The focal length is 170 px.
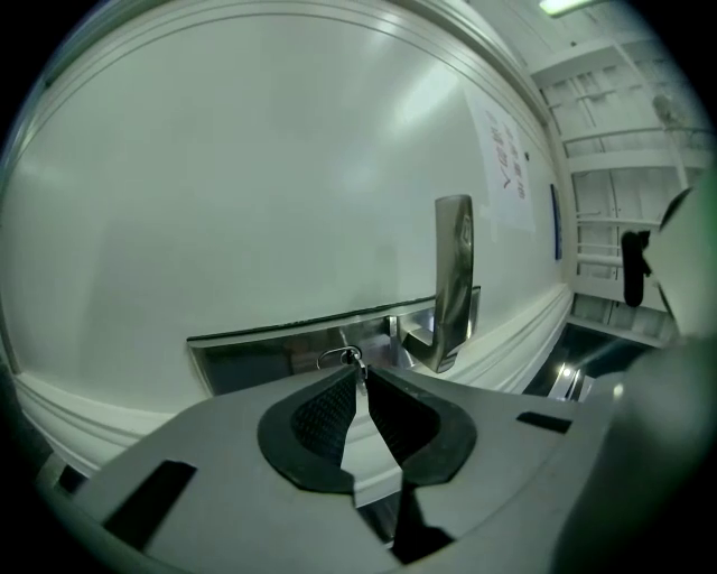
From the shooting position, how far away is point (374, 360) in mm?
146

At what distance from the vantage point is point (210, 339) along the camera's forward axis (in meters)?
0.103

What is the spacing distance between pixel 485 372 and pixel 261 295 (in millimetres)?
289

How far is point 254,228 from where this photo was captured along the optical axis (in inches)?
4.25

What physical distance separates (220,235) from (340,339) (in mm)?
121

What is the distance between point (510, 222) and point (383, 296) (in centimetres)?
27.7

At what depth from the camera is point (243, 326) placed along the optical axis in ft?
0.371

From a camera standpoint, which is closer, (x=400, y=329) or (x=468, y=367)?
(x=400, y=329)

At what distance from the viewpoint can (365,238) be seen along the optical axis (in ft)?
0.459

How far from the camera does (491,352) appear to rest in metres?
0.199

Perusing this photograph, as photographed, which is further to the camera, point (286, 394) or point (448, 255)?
point (448, 255)

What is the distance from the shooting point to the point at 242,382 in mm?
107

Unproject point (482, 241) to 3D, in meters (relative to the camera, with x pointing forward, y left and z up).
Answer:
(0.199, -0.165, 0.059)

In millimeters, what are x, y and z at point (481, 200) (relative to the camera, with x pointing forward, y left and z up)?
(190, -165, 117)

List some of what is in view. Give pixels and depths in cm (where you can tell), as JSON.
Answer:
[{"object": "metal lock plate", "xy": [280, 341], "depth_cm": 11.5}, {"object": "key", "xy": [359, 367]}]

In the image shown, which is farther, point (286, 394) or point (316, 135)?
point (316, 135)

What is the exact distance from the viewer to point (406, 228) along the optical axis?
0.152 m

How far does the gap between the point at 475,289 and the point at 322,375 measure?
214 mm
